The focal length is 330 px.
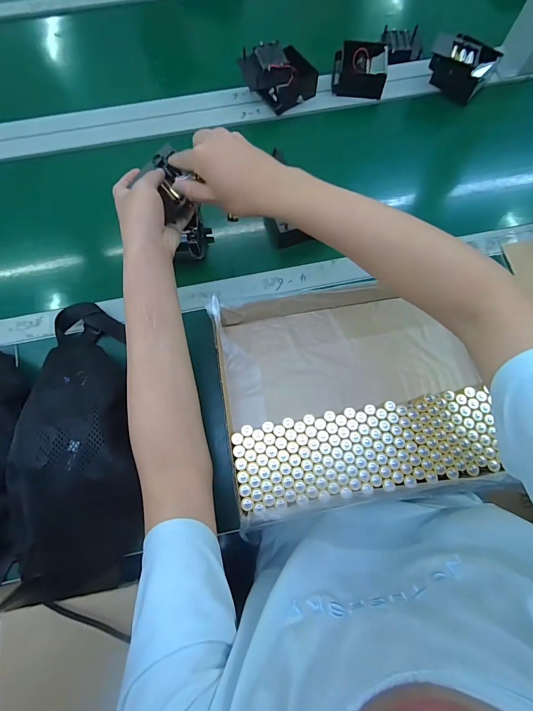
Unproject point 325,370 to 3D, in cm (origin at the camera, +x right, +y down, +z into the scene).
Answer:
(8.1, 2.1, 45.5)

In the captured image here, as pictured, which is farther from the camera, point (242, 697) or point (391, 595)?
point (391, 595)

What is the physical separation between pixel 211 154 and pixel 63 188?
3.073ft

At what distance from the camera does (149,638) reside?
0.804 ft

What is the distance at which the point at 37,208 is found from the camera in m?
1.018

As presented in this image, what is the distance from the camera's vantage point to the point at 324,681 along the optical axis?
0.213m

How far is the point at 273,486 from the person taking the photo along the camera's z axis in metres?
0.372

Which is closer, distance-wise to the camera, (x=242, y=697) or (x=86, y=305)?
(x=242, y=697)

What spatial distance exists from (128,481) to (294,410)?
21.3 centimetres

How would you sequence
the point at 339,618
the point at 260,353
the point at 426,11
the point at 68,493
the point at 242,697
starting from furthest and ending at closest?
the point at 426,11, the point at 260,353, the point at 68,493, the point at 339,618, the point at 242,697

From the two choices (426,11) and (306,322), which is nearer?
(306,322)

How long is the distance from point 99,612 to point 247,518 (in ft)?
0.671

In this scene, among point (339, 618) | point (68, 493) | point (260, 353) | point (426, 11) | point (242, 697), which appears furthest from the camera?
point (426, 11)

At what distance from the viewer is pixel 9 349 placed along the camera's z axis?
0.455 m

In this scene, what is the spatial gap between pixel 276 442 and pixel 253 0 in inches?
55.54

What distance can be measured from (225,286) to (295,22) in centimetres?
118.3

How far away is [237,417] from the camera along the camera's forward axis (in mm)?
435

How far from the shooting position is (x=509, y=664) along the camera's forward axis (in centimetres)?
17.5

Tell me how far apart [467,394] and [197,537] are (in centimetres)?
33.9

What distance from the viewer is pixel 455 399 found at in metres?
0.395

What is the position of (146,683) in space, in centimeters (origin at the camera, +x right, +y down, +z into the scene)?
(-8.2, 22.3, 22.5)

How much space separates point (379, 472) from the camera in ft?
1.226

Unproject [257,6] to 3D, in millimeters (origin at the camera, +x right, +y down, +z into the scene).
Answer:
(-28, -1140, 1080)
